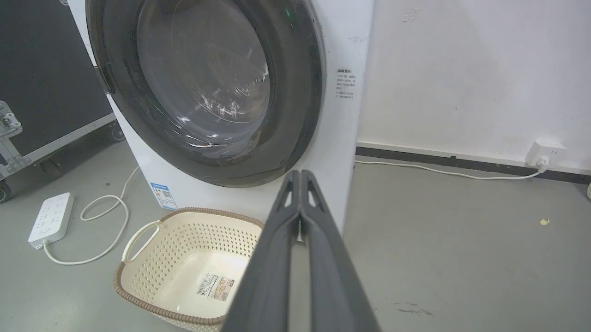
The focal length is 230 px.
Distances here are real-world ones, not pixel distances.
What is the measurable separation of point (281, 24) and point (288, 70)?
0.06 m

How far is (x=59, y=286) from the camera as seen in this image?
0.58 m

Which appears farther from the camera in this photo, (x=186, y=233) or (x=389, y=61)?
(x=389, y=61)

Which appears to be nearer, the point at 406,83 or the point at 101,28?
the point at 101,28

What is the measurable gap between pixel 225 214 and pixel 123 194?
59.0 cm

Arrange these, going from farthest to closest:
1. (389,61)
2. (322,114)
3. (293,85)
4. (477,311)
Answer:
(389,61) → (477,311) → (322,114) → (293,85)

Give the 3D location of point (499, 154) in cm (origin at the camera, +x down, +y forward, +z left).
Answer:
(-3.9, 86.3, -81.2)

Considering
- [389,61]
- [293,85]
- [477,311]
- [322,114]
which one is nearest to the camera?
[293,85]

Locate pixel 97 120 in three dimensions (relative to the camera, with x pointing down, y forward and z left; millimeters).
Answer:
(-215, 1082, 969)

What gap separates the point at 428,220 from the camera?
727 mm

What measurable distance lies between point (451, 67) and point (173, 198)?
1.02 metres

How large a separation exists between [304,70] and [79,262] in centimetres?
84.0

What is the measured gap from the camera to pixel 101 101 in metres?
1.08

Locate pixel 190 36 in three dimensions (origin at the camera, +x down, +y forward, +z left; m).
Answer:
(-0.249, 0.433, 0.202)

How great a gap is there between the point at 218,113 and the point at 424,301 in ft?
2.18

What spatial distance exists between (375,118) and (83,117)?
132.1 cm

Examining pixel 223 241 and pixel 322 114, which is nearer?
pixel 322 114

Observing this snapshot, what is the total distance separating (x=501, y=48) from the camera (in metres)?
0.69

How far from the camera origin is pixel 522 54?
2.230 feet

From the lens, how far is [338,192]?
1.634 feet

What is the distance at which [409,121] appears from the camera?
0.90 m

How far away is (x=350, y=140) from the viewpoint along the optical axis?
41.8 centimetres

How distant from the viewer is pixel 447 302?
1.715 ft
